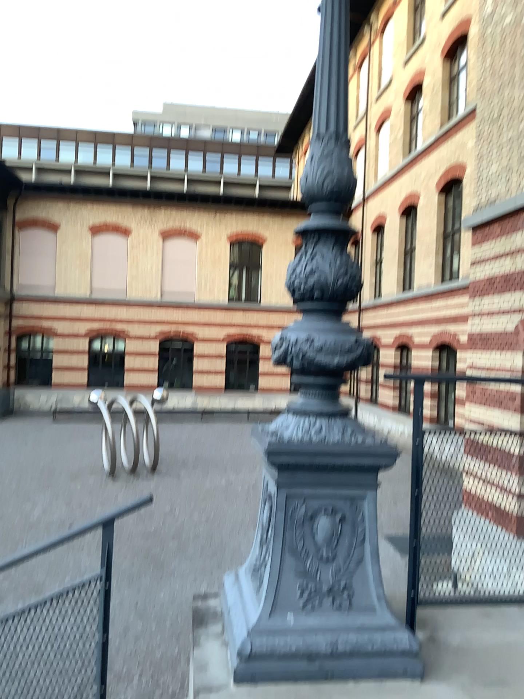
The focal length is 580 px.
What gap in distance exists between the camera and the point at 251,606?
199cm

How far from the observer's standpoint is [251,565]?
2156 mm

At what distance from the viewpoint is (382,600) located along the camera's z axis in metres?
2.27

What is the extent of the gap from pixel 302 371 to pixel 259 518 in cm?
60

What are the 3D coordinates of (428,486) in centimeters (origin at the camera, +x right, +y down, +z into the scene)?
(65, 56, 225)

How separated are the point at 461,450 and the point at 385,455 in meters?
0.44

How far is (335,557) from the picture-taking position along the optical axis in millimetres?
1999

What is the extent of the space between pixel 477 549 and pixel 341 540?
2.11ft

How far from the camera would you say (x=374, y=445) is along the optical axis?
200cm

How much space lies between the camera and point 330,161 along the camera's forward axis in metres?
2.15

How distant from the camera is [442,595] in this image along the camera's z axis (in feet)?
7.48

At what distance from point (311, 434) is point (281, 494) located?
0.25m

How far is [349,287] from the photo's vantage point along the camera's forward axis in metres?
2.11

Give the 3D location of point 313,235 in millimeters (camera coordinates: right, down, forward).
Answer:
(196, -395, 2143)

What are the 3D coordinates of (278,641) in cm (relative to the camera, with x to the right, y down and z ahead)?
(6, 96, 187)

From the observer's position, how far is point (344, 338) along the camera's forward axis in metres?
2.02
